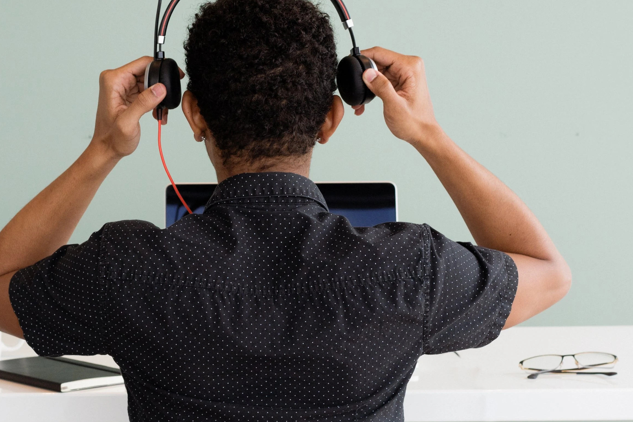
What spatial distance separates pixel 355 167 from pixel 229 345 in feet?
4.66

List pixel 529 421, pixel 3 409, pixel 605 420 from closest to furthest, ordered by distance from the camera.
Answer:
pixel 3 409
pixel 529 421
pixel 605 420

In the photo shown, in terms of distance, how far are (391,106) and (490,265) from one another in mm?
229

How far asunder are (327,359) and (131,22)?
1518mm

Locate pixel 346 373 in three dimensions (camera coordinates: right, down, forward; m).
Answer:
(0.03, 0.16, 1.02)

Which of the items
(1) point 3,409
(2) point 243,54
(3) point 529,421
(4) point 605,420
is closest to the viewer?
(2) point 243,54

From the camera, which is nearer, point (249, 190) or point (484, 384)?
point (249, 190)

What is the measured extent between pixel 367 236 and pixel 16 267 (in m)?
0.46

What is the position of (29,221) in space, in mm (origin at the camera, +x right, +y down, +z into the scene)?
(-345, 13, 1202)

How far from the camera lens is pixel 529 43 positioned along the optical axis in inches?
93.3

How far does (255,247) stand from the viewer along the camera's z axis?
102cm

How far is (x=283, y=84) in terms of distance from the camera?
42.9 inches

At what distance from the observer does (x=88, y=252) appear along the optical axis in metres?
1.04

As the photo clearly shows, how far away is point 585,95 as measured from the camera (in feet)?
7.82

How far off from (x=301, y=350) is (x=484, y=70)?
4.94 ft

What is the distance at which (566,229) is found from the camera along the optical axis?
241 centimetres

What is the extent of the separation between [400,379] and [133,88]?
48 cm

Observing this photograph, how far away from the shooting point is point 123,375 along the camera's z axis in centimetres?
111

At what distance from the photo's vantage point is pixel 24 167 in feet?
7.71

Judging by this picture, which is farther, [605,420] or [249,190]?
[605,420]

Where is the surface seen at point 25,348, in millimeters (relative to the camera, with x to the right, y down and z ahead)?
(-519, 244, 1791)

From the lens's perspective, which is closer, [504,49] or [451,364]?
[451,364]

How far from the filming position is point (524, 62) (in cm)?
237
